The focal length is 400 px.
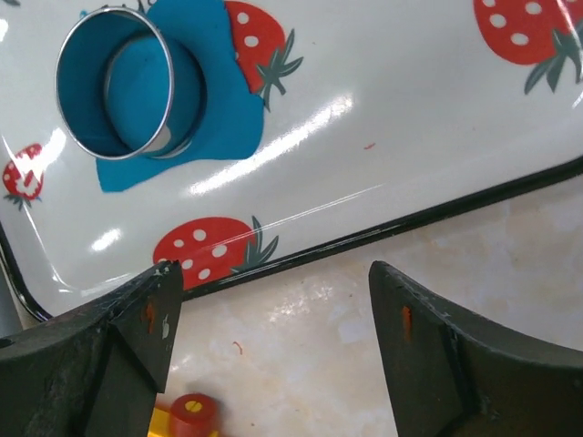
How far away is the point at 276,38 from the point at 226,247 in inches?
4.45

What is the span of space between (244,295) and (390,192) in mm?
99

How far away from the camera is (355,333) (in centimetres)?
21.1

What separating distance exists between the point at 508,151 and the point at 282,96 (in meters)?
0.110

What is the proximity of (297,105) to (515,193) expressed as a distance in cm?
11.1

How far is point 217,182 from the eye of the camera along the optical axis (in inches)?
8.56

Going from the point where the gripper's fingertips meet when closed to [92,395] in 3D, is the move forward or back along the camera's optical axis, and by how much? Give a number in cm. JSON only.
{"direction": "back", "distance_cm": 6.6}

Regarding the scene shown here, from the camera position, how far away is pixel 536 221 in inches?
7.07

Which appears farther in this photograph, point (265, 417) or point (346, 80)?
point (265, 417)

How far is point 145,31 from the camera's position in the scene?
0.209 metres

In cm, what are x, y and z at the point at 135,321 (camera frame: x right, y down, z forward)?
(-4.3, 2.8, 10.6)

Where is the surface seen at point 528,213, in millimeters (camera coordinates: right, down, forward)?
(108, -2, 180)

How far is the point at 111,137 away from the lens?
0.727 feet

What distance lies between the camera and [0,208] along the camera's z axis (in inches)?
10.24

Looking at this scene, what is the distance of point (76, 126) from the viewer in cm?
20.1

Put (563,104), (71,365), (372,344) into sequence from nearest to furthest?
(71,365) → (563,104) → (372,344)

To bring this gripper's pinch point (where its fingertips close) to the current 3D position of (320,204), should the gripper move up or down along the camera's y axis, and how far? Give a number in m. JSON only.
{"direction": "up", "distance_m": 0.029}

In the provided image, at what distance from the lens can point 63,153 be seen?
24.2 cm

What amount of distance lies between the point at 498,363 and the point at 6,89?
304 millimetres

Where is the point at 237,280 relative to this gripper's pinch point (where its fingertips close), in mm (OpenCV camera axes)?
(-23, 13, 69)

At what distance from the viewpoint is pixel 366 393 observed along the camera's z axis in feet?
0.700

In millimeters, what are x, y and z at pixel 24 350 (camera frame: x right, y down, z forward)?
(-49, 24, 71)

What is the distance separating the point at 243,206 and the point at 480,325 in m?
0.146

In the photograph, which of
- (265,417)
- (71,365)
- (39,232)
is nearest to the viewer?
(71,365)

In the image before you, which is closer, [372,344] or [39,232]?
[372,344]

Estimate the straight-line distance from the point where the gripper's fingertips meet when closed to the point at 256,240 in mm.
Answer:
69

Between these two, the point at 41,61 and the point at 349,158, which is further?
the point at 41,61
